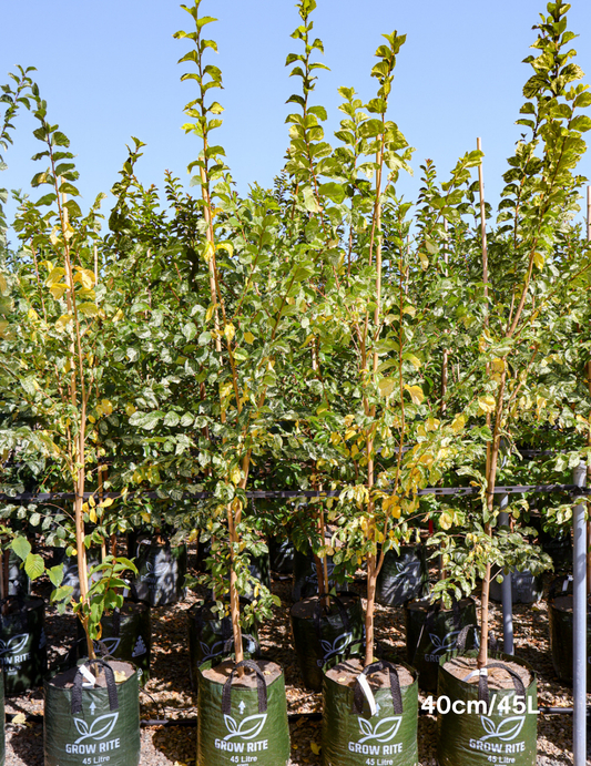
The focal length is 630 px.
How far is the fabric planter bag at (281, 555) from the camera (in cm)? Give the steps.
Edge pixels: (276, 536), (276, 572)
Actual size ≈ 30.3 cm
Size in the image = 572 − 536 = 36 px
Depth = focal length × actual size / size in the image = 630 × 30.3 / 36 = 530.2 cm
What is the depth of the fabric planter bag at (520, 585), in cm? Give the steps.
Edge pixels: (489, 587), (542, 587)
Actual size ≈ 39.4 cm
Size in the image = 542 − 489 = 53 px
Depth = focal length × actual size / size in the image = 630 × 39.4 / 53 = 468.3 cm
